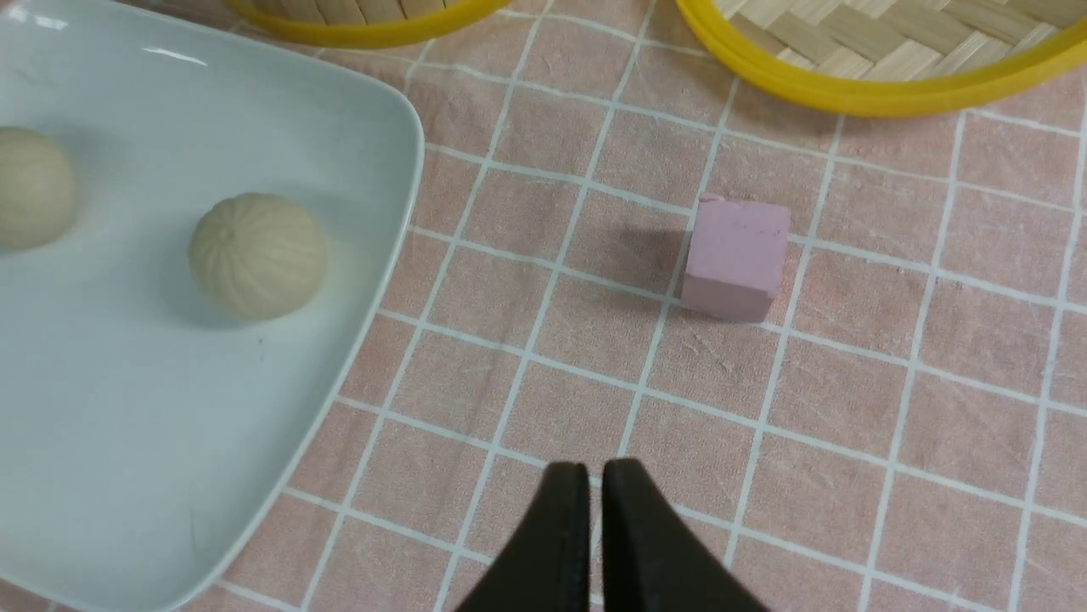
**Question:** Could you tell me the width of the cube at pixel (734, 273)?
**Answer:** 3.4 centimetres.

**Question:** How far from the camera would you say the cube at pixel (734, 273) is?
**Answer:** 28.0 centimetres.

